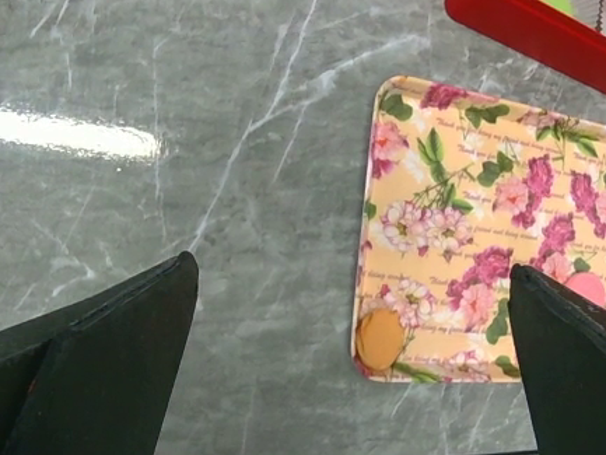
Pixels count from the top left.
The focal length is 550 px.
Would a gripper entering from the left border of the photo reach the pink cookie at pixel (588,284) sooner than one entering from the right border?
no

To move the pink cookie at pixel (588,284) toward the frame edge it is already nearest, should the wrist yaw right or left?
left

